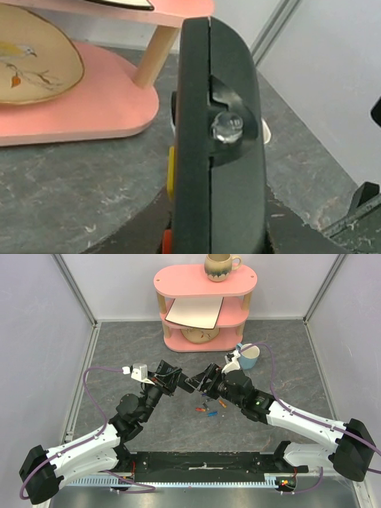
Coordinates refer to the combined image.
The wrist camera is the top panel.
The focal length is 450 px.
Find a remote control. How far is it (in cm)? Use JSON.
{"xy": [218, 178], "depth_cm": 8.0}
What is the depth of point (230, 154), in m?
0.08
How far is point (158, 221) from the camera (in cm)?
9.3
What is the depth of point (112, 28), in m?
0.75
